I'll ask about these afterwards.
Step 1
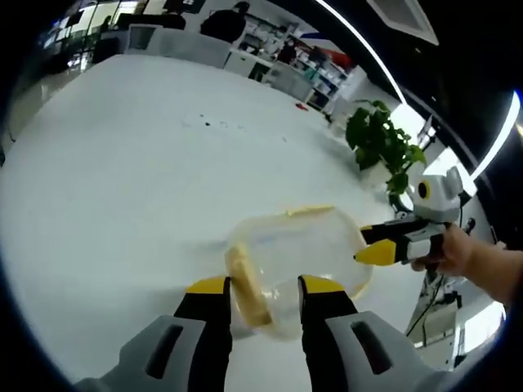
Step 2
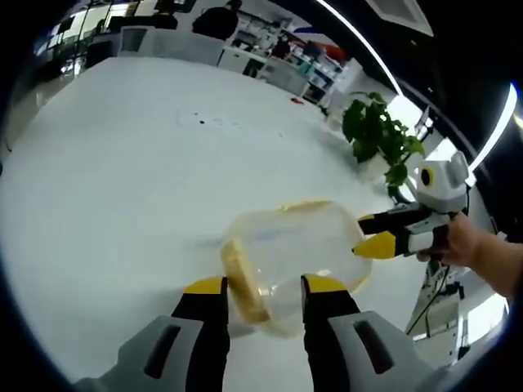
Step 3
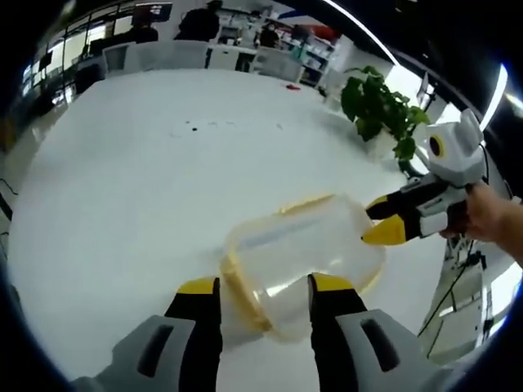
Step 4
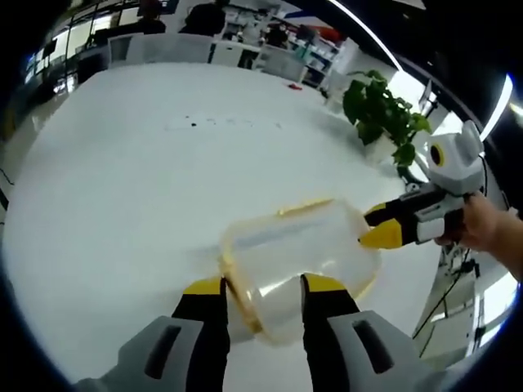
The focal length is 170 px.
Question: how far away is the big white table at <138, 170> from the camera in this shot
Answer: 0.197 m

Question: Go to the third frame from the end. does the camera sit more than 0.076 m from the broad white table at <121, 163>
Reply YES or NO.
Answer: YES

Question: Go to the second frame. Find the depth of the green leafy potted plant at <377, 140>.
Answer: 0.460 m

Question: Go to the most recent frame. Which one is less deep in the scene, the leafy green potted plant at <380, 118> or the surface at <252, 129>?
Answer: the surface at <252, 129>

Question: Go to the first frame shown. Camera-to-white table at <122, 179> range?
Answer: 0.162 m

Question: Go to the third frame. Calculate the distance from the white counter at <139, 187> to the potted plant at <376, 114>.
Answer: 0.620 m

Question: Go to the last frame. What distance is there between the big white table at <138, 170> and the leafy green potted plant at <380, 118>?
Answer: 0.614 m

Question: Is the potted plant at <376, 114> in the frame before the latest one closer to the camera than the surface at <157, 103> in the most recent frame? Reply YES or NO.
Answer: NO

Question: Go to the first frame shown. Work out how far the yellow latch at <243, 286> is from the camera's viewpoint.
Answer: 0.107 m

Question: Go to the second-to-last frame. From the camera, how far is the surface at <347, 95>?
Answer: 0.452 m

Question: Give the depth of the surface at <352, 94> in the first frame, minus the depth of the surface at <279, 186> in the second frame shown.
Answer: 4.156 m

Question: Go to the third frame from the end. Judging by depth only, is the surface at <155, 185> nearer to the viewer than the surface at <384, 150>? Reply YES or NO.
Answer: YES

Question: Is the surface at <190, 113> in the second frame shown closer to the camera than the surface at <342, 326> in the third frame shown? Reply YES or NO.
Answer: NO

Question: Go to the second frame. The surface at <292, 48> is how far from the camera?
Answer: 3.047 m

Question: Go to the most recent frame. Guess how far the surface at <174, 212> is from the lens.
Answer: 0.189 m

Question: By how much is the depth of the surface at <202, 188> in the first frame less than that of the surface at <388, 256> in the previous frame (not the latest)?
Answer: 0.045 m

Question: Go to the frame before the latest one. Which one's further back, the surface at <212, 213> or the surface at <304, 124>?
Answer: the surface at <304, 124>

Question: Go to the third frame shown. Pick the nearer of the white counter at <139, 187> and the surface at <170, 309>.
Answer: the surface at <170, 309>

